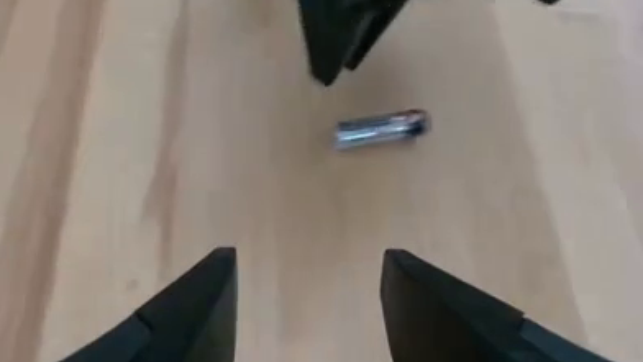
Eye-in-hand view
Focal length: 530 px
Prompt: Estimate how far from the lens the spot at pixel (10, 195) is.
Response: around 0.225 metres

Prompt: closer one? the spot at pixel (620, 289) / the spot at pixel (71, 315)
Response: the spot at pixel (71, 315)

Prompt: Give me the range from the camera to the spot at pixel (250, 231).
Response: around 0.243 metres

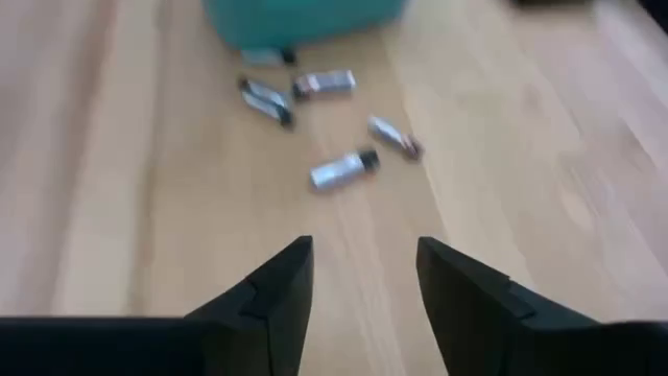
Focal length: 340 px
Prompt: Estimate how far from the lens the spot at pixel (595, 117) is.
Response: around 0.287 metres

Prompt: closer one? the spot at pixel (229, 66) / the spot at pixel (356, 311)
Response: the spot at pixel (356, 311)

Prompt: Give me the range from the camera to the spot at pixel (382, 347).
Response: around 0.191 metres

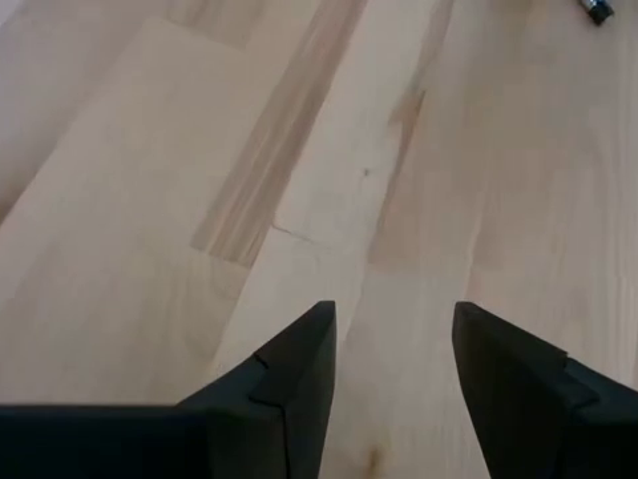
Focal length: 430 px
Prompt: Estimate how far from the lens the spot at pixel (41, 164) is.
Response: around 0.189 metres

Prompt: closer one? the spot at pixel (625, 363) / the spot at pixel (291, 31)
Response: the spot at pixel (625, 363)

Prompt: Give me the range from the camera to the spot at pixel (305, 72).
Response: around 0.222 metres

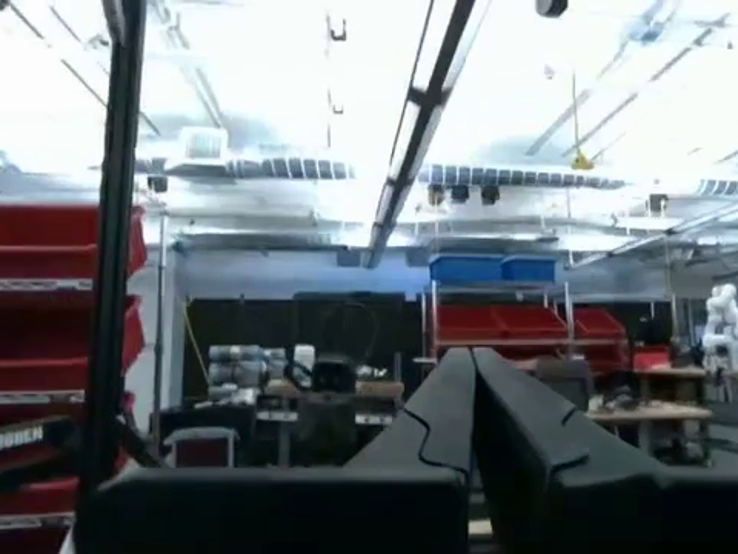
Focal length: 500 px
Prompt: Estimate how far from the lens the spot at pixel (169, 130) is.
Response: around 3.105 metres

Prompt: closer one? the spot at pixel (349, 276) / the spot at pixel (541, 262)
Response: the spot at pixel (541, 262)

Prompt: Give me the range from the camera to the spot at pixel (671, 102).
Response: around 2.619 metres

